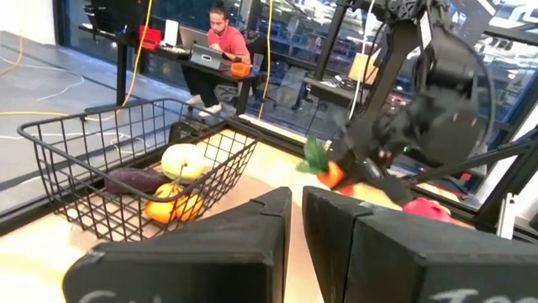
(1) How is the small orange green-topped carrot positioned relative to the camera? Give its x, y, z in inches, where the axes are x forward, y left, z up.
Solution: [19.5, -4.0, -0.9]
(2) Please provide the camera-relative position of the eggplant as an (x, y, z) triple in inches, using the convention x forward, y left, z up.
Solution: [18.6, 8.7, -1.7]
